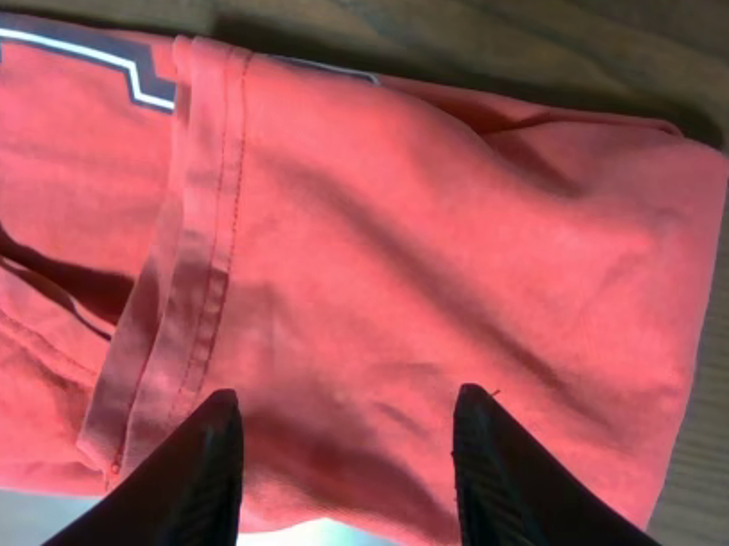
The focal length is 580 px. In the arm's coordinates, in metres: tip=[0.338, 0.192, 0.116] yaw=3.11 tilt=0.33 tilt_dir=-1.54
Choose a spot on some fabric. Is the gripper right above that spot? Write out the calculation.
Fabric: at (117, 222)
Where the gripper would land: (352, 296)
Gap right in the picture ≈ -0.085 m
Gap up in the picture ≈ 0.022 m
Picture right, in the arm's axes = (cos(yaw), sin(yaw)) = (cos(3.11), sin(3.11)) = (-1.000, 0.032)
Picture up, in the arm's axes = (-sin(yaw), cos(yaw)) = (-0.032, -1.000)
Move = gap right × picture right + gap up × picture up = -0.085 × (-1.000, 0.032) + 0.022 × (-0.032, -1.000) = (0.084, -0.025) m
New position = tip + move = (0.338, 0.192) + (0.084, -0.025) = (0.422, 0.167) m
Length of the move = √(0.084² + (-0.025)²) = 0.088 m
Lined up (within 0.02 m)? 0.088 ≥ 0.02, so no
